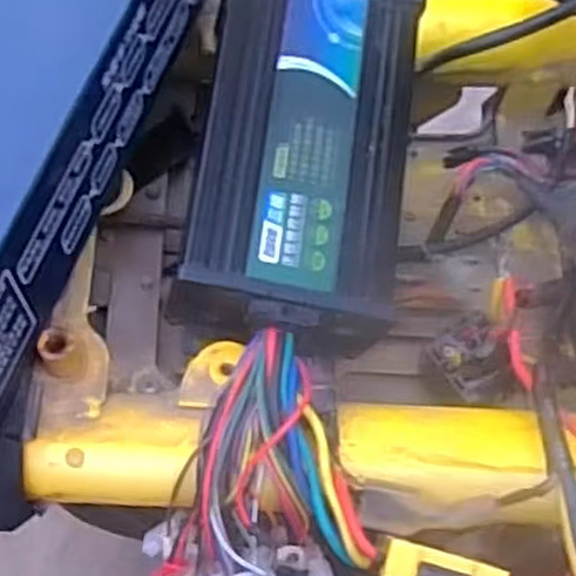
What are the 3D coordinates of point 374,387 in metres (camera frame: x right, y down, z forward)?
(0.038, 0.046, 0.394)

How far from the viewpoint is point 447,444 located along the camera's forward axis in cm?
33.3

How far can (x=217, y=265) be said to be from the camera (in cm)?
32.3

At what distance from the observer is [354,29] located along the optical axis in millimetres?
377

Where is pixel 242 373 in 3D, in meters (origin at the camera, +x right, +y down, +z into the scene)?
(-0.018, 0.033, 0.326)

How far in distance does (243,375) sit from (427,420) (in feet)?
0.24

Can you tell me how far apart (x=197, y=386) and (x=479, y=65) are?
222 mm

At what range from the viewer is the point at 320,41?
1.219ft

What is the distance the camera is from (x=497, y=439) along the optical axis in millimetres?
336

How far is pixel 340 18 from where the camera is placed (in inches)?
14.85

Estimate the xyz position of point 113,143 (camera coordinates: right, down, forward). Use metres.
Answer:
(-0.069, -0.055, 0.335)

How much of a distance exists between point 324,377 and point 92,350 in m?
0.09

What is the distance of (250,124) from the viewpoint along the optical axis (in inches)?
13.73

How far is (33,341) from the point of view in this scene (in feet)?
1.01

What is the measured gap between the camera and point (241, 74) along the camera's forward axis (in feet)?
1.17

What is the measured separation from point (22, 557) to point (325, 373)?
0.64 m

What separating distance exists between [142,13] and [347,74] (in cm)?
8.9

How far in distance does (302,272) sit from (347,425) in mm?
61
